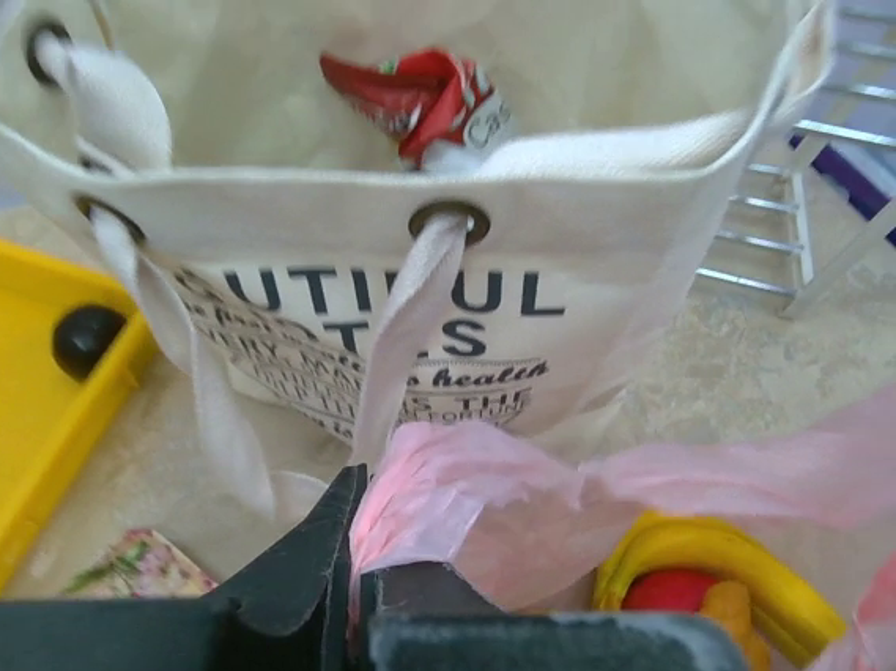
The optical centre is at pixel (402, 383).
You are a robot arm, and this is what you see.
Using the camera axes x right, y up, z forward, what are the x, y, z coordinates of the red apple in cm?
[16.5, -13.0, 37.3]
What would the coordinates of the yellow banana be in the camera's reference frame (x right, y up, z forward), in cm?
[18.7, -10.8, 37.3]
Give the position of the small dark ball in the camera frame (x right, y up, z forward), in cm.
[-24.2, 3.5, 47.0]
